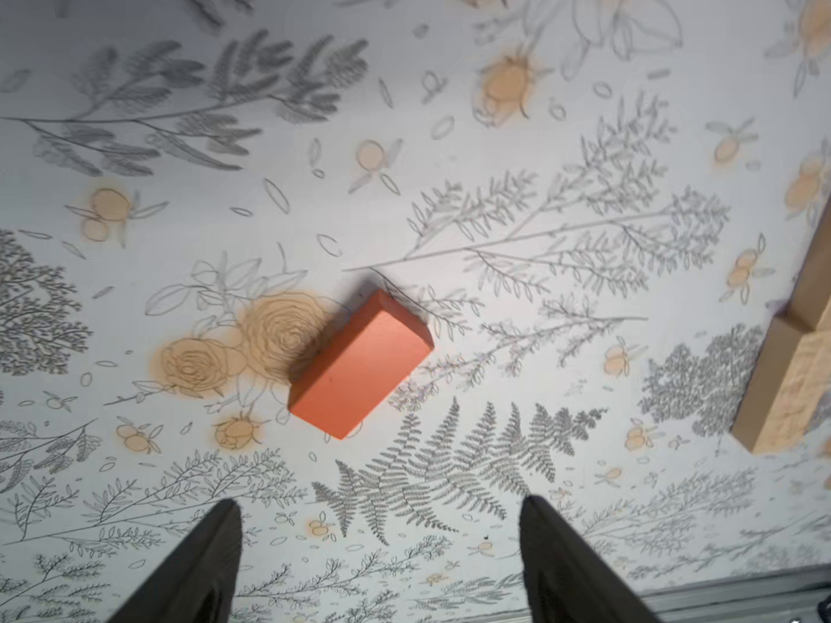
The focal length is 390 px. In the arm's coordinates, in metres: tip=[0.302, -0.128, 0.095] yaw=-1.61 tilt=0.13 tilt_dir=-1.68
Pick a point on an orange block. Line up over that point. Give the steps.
Orange block: at (378, 348)
Going straight down, the gripper lands at: (352, 349)
Error right in the picture ≈ 0.010 m
Error up in the picture ≈ 0.000 m
Picture right, in the arm's axes = (cos(yaw), sin(yaw)) = (cos(-1.61), sin(-1.61)) = (-0.039, -0.999)
Picture up, in the arm's axes = (-sin(yaw), cos(yaw)) = (0.999, -0.039)
Move = error right × picture right + error up × picture up = 0.010 × (-0.039, -0.999) + 0.000 × (0.999, -0.039) = (0.000, -0.010) m
Target = tip + move = (0.302, -0.128) + (0.000, -0.010) = (0.302, -0.138) m
Length of the move = √(0.000² + (-0.010)²) = 0.010 m
Lined up already (within 0.02 m)? 0.010 < 0.02, so yes
